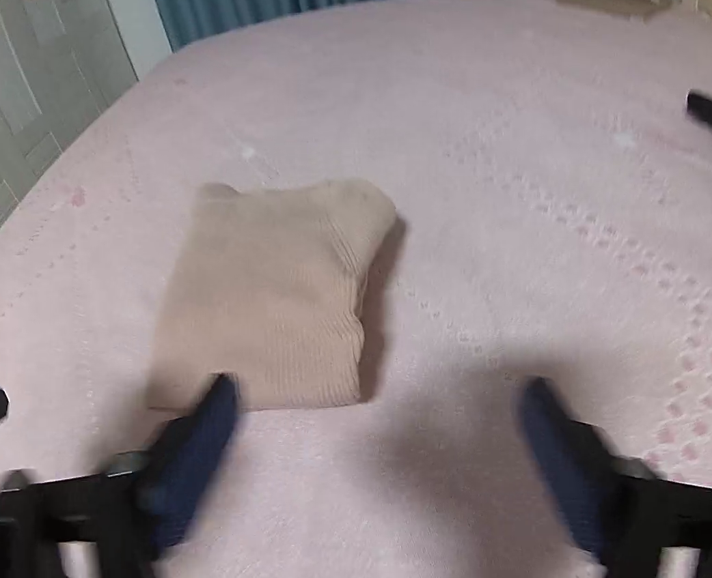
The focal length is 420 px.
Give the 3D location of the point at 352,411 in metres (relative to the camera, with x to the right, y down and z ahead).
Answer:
(-0.003, 0.091, 0.306)

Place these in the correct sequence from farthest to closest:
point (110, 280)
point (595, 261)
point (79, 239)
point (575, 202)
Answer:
point (79, 239) → point (110, 280) → point (575, 202) → point (595, 261)

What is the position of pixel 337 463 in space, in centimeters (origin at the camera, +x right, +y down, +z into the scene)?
(-1.4, 12.3, 28.1)

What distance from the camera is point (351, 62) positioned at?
2.711ft

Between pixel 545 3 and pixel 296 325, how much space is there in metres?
1.385

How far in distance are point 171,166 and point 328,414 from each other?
0.547m

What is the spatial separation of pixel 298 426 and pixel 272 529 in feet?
0.269

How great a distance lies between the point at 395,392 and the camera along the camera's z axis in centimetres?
31.2

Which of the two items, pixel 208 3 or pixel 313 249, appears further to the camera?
pixel 208 3

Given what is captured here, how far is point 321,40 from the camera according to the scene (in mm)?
1006

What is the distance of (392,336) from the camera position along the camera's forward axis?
346 millimetres

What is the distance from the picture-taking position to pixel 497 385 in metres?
0.298

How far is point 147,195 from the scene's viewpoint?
0.604 metres

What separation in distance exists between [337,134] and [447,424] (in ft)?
1.520

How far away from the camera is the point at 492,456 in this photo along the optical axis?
0.861 feet

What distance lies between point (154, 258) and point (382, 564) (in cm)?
43.1

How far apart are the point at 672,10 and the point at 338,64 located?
1.333m

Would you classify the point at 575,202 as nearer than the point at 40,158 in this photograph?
Yes

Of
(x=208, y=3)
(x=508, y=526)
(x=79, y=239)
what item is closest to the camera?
(x=508, y=526)

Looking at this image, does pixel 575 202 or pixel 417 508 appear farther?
pixel 575 202

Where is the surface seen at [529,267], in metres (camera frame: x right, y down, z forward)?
(0.159, -0.019, 0.367)

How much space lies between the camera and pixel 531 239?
0.389 m

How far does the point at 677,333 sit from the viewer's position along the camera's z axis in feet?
0.932
